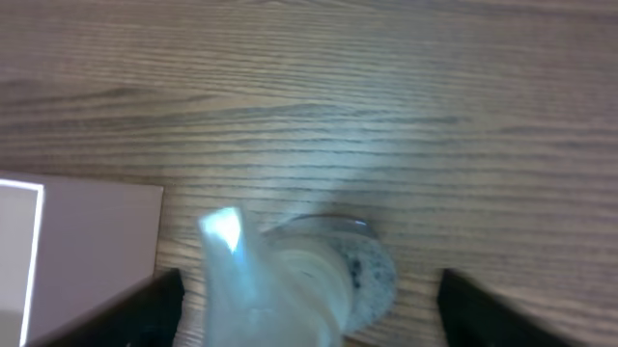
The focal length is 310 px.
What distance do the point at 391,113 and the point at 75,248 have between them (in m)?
0.22

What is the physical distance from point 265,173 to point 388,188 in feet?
0.31

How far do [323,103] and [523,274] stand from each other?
7.54 inches

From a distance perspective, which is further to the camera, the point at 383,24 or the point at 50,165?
the point at 50,165

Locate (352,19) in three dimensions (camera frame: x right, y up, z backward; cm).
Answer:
(3.7, 12.0, -24.6)

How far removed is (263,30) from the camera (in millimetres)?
254

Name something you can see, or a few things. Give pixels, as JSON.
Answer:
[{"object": "small clear bottle", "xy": [289, 280]}]

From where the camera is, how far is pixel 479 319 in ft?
0.23

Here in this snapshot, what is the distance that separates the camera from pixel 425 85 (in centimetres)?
23.6

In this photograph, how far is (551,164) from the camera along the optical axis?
0.730 feet

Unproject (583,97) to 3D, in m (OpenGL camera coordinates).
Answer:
(0.199, 0.053, -0.222)

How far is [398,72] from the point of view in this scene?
23.9 cm

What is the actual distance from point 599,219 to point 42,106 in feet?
1.48

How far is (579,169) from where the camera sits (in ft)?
0.72

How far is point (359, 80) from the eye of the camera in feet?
0.80

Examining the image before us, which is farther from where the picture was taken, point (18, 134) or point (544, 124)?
point (18, 134)

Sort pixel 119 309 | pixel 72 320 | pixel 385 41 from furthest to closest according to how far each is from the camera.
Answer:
1. pixel 385 41
2. pixel 72 320
3. pixel 119 309

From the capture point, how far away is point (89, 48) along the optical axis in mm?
272
